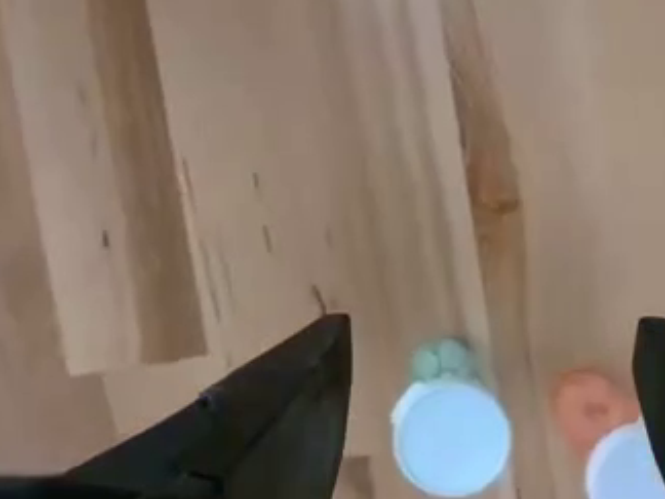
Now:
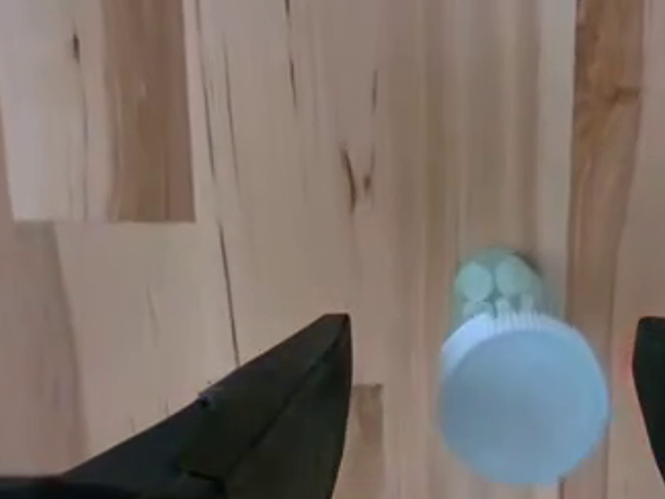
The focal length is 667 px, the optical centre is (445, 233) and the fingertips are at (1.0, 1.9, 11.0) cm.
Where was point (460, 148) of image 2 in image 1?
[397, 265]
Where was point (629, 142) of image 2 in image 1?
[518, 241]
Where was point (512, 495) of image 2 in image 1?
out of view
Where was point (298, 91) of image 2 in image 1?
[273, 245]
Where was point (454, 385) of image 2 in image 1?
[406, 433]
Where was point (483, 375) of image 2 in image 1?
[430, 425]
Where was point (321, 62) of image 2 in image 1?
[286, 221]
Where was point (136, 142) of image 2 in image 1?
[157, 303]
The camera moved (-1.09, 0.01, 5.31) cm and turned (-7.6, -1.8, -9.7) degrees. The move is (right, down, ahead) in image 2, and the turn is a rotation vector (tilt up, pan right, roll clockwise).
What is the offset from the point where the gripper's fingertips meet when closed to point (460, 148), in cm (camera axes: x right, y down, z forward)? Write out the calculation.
In image 1: (397, 265)
Lens distortion: small
Corrected for the turn = (397, 265) rotated by (7.6, 1.8, 9.7) degrees = (421, 170)
Disparity in x = 421 − 460 = -39 px
Pixels from centre = 421 − 445 = -24 px
Depth = (focal length × move right − pixels from centre × move ahead) / disparity = (667 × (-1.09) − (-24) × 5.31) / (-39) = (-727.03 − (-127.44)) / (-39) = -599.59 / (-39) = 15.4 cm
Right of the camera = (x − centre x) × depth / focal length = (460 − 445) × 15.4 / 667 = 0.3 cm
Down from the camera = (y − centre y) × depth / focal length = (148 − 233) × 15.4 / 667 = -2.0 cm
From the fingertips = (right, down, depth) − fingertips = (0.3, -2.0, 15.4) − (1.0, 1.9, 11.0) = (-0.7, -3.9, 4.4) cm
Between the fingers? no
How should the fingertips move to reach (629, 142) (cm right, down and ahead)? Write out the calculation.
In image 1: (518, 241)
Lens distortion: small
Corrected for the turn = (518, 241) rotated by (7.6, 1.8, 9.7) degrees = (545, 167)
Disparity in x = 545 − 629 = -84 px
Pixels from centre = 545 − 445 = 100 px
Depth = (focal length × move right − pixels from centre × move ahead) / disparity = (667 × (-1.09) − 100 × 5.31) / (-84) = (-727.03 − 531) / (-84) = -1258.03 / (-84) = 15.0 cm
Right of the camera = (x − centre x) × depth / focal length = (629 − 445) × 15.0 / 667 = 4.1 cm
Down from the camera = (y − centre y) × depth / focal length = (142 − 233) × 15.0 / 667 = -2.0 cm
From the fingertips = (right, down, depth) − fingertips = (4.1, -2.0, 15.0) − (1.0, 1.9, 11.0) = (3.1, -3.9, 4.0) cm
Between the fingers? no
